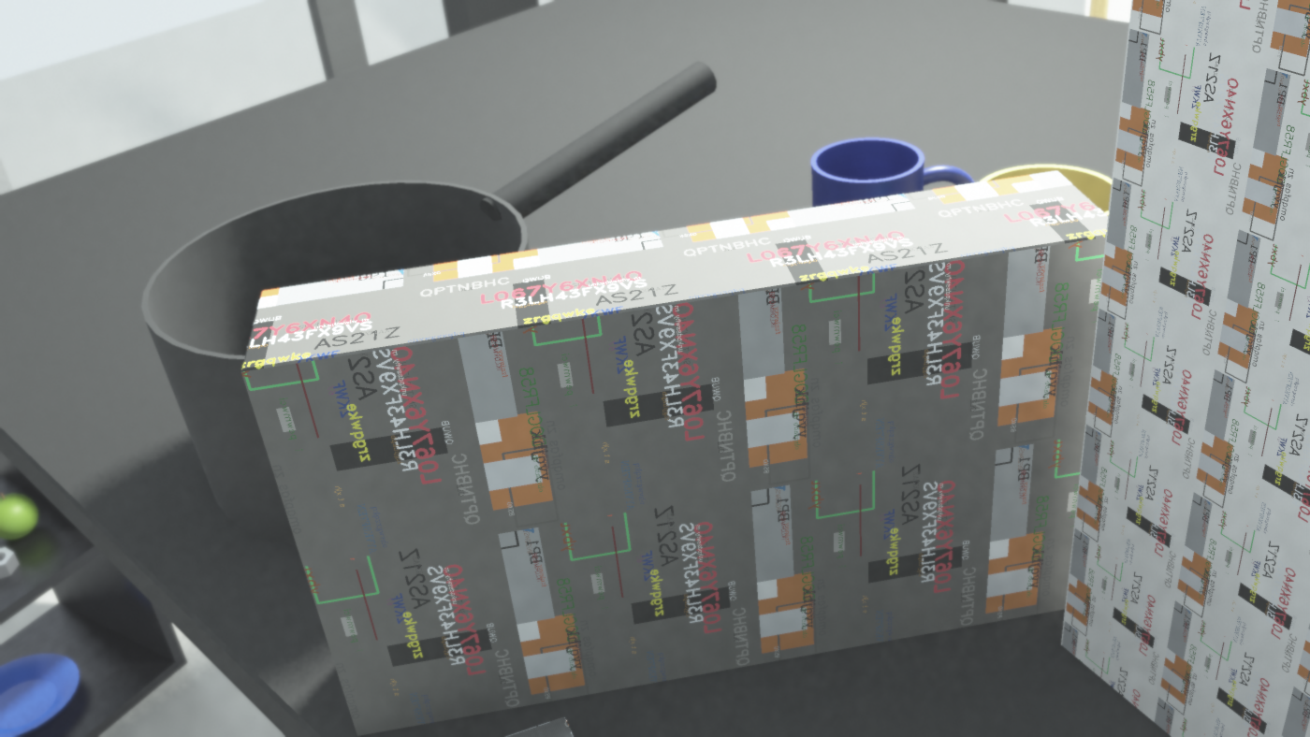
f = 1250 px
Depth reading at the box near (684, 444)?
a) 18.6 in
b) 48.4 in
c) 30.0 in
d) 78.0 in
a
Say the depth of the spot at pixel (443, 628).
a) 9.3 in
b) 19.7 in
b
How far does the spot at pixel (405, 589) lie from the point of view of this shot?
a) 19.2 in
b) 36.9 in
a
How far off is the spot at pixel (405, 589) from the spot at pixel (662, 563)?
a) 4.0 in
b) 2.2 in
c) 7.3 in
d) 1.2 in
a
